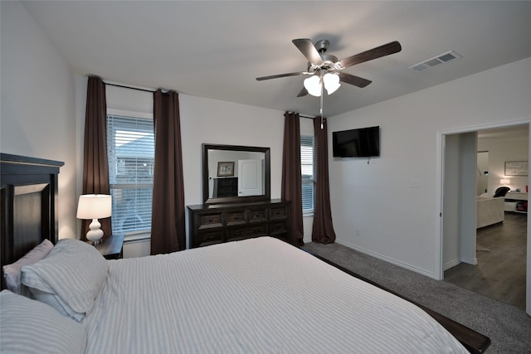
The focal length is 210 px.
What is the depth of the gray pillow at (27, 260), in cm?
103.7
